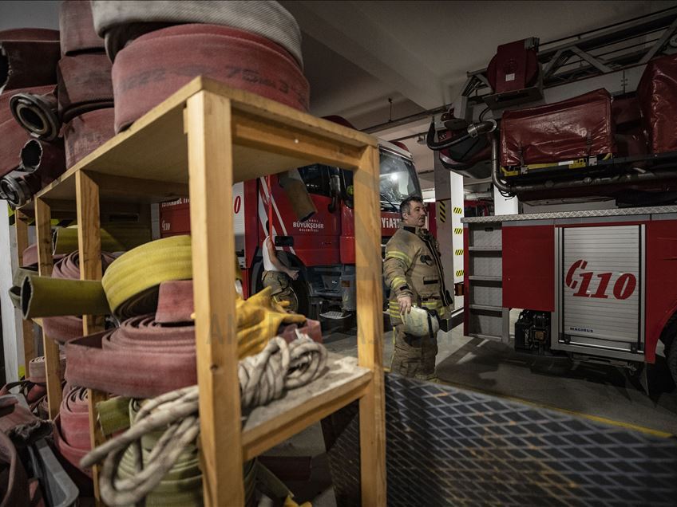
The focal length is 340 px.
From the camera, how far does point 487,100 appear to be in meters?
3.45

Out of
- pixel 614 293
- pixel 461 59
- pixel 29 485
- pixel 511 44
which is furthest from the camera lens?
pixel 461 59

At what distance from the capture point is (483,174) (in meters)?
4.24

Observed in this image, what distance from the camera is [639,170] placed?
2801 mm

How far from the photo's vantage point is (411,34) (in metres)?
4.97

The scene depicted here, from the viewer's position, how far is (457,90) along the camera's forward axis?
6.62 metres

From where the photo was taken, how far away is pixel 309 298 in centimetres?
475

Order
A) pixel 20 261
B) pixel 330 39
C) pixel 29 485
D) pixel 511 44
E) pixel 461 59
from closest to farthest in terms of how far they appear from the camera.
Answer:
pixel 29 485, pixel 20 261, pixel 511 44, pixel 330 39, pixel 461 59

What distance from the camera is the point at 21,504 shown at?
3.00 ft

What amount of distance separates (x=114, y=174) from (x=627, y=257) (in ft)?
11.1

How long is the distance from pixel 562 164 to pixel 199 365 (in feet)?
10.7

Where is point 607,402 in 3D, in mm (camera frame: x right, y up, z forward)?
(2207, -1230, 2823)

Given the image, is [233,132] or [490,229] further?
[490,229]

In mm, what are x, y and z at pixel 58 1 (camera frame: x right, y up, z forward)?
(-1863, 1678, 2171)

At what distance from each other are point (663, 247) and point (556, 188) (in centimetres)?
94

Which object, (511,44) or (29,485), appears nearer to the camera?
(29,485)

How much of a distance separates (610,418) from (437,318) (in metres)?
1.42

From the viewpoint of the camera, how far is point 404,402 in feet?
3.26

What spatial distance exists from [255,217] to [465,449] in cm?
329

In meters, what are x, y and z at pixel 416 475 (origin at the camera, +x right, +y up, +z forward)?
(0.23, -0.67, 1.02)

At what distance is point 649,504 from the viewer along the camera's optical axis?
0.73 m

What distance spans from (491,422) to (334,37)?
458 cm

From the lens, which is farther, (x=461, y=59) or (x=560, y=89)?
(x=461, y=59)
